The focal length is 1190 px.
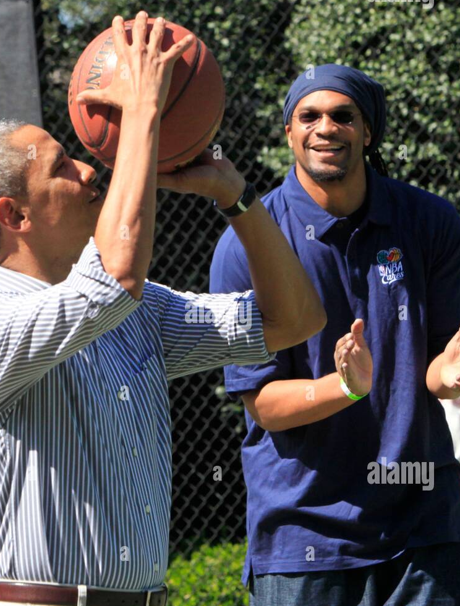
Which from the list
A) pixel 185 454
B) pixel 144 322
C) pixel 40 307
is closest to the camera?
pixel 40 307

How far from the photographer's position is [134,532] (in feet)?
7.61

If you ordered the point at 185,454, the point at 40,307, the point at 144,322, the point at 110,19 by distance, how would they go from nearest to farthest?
1. the point at 40,307
2. the point at 144,322
3. the point at 185,454
4. the point at 110,19

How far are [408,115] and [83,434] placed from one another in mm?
6828

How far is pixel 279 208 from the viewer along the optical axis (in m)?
3.42

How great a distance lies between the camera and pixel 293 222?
3365 mm

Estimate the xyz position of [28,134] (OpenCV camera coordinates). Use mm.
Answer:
(-427, -357, 2523)

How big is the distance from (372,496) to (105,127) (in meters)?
1.20

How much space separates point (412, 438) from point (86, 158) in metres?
6.58

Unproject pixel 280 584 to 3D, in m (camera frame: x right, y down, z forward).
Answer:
(0.14, 0.76, 3.20)

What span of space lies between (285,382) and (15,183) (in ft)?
3.37

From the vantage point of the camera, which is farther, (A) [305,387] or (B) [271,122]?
(B) [271,122]

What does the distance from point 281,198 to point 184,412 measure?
5649 mm

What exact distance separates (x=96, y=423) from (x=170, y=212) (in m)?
6.32

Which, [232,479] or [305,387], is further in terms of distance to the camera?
[232,479]

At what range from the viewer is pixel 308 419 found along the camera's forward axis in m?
3.08

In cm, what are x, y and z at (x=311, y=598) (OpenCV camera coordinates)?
(22, 79, 315)

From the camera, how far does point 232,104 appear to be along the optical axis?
30.2ft

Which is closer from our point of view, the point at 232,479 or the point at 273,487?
the point at 273,487

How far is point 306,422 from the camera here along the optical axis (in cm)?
309

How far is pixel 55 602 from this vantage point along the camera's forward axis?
7.30ft

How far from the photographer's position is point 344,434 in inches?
125

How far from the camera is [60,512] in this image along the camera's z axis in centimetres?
225
